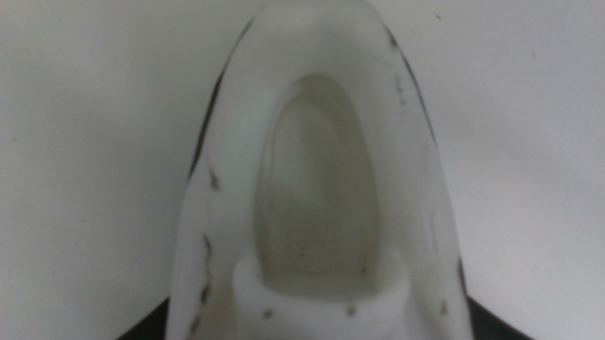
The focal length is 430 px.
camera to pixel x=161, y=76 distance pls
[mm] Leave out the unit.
127
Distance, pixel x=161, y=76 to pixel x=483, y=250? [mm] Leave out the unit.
112
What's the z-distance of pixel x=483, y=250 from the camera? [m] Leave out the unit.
0.134
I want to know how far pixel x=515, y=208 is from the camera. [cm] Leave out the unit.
13.4
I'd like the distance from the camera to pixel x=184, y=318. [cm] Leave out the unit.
9.0
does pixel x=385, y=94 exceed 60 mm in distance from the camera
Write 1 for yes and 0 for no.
1
